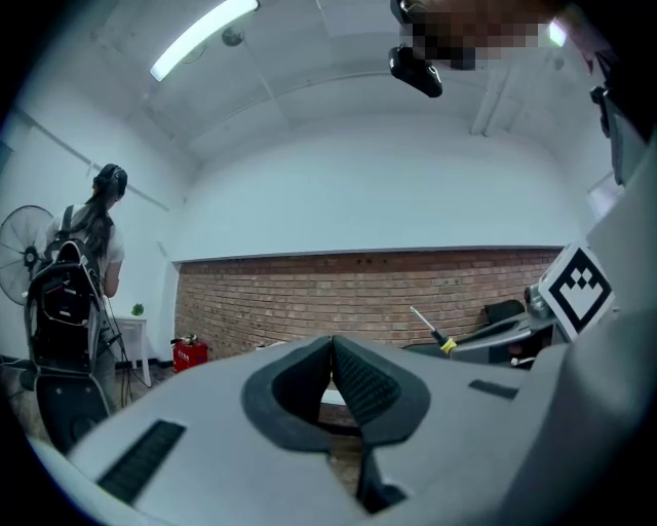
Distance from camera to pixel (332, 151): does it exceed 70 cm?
Yes.
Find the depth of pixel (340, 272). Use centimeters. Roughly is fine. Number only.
113
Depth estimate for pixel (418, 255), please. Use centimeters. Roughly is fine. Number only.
103
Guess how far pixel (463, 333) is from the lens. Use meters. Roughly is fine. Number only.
0.83
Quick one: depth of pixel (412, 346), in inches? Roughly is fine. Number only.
35
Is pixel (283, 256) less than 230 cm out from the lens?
Yes.
